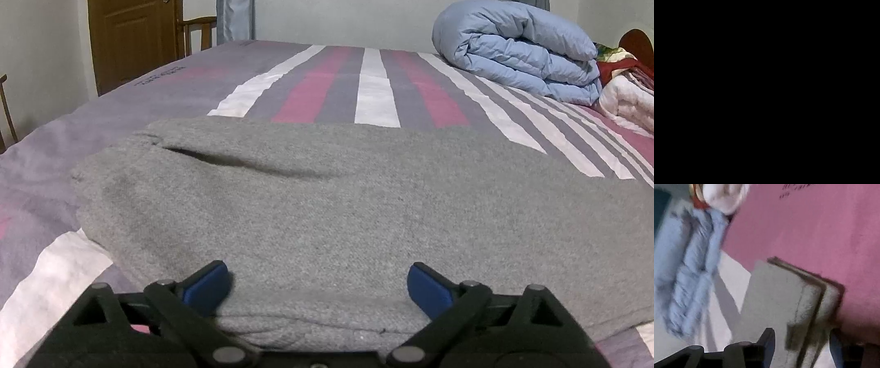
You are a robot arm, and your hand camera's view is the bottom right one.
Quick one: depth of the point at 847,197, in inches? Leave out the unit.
6.9
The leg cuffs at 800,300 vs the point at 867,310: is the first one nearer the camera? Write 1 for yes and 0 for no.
0
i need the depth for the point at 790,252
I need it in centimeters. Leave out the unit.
25.3
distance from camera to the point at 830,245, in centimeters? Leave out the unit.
18.1
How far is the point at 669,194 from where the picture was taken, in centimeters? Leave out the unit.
161.6
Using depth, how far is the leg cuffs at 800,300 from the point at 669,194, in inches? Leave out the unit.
70.8
